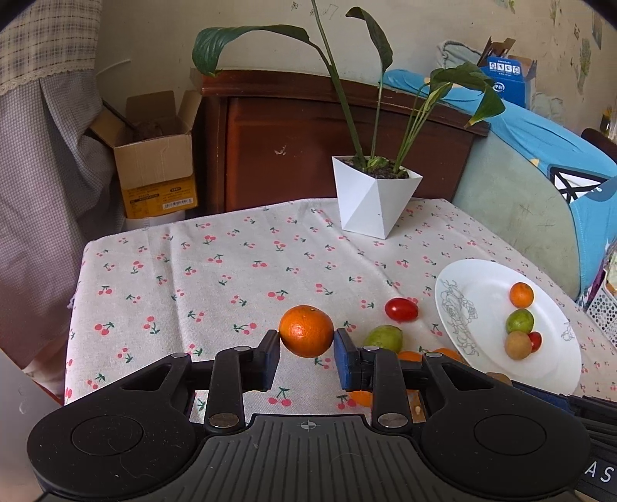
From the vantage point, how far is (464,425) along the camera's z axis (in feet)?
0.177

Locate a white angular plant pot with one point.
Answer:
(374, 205)

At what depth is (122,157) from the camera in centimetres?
33.7

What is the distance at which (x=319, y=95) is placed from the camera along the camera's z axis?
0.279m

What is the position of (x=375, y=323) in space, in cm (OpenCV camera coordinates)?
(5.6, 4.8, 24.0)

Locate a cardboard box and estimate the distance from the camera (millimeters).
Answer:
(154,166), 369 millimeters

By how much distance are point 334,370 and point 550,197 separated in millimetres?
451

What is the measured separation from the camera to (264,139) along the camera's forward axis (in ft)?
1.001

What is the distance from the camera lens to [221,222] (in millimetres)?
325

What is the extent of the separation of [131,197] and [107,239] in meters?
0.158

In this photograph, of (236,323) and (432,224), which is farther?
(432,224)

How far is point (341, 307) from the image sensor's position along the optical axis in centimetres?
25.0

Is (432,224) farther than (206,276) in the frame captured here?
Yes

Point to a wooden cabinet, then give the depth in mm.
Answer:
[293, 155], 333 mm

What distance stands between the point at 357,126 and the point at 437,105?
0.139 meters

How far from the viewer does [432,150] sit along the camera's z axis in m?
0.419

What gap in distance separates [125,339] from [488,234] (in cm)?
50.8

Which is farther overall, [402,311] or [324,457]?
[402,311]

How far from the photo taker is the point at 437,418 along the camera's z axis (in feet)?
0.192

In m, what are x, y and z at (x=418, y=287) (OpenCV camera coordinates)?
(0.113, 0.021, 0.285)
